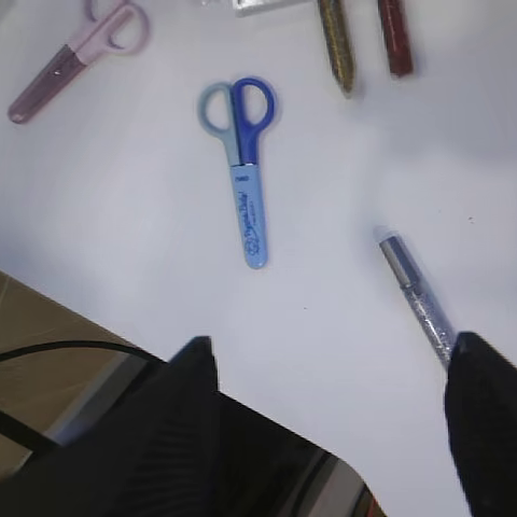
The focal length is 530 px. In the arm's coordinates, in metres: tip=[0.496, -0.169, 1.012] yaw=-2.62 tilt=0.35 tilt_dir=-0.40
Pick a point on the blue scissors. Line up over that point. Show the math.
Blue scissors: pixel (239, 137)
Where the gripper would land: (398, 229)
Error right in the image ≈ -0.103 m
Error up in the image ≈ 0.058 m
Image right, in the arm's axes = (cos(yaw), sin(yaw)) = (cos(-2.62), sin(-2.62)) = (-0.867, -0.498)
Image up, in the arm's axes = (-sin(yaw), cos(yaw)) = (0.498, -0.867)
Move = error right × image right + error up × image up = -0.103 × (-0.867, -0.498) + 0.058 × (0.498, -0.867) = (0.118, 0.001) m
Goal = tip + move = (0.496, -0.169) + (0.118, 0.001) = (0.614, -0.168) m
Distance to move = √(0.118² + 0.001²) = 0.118 m
Lined up before moving (within 0.02 m)? 0.118 ≥ 0.02, so no
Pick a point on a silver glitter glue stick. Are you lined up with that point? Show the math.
Silver glitter glue stick: pixel (435, 325)
Where the gripper would land: (398, 229)
Error right in the image ≈ 0.024 m
Error up in the image ≈ -0.056 m
Image right, in the arm's axes = (cos(yaw), sin(yaw)) = (cos(-2.62), sin(-2.62)) = (-0.867, -0.498)
Image up, in the arm's axes = (-sin(yaw), cos(yaw)) = (0.498, -0.867)
Move = error right × image right + error up × image up = 0.024 × (-0.867, -0.498) + (-0.056) × (0.498, -0.867) = (-0.049, 0.037) m
Goal = tip + move = (0.496, -0.169) + (-0.049, 0.037) = (0.447, -0.132) m
Distance to move = √((-0.049)² + 0.037²) = 0.061 m
Lined up (within 0.02 m)? 0.061 ≥ 0.02, so no
